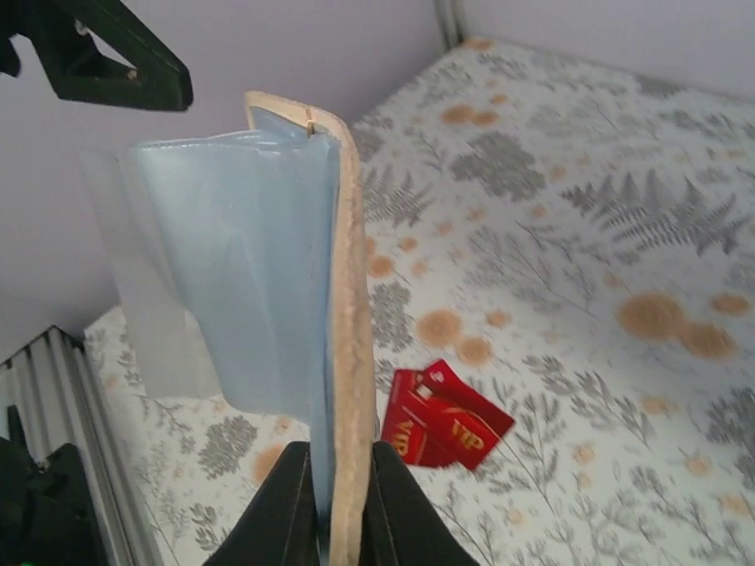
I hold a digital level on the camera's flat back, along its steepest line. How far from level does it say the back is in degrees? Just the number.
42

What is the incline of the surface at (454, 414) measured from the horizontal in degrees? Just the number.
1

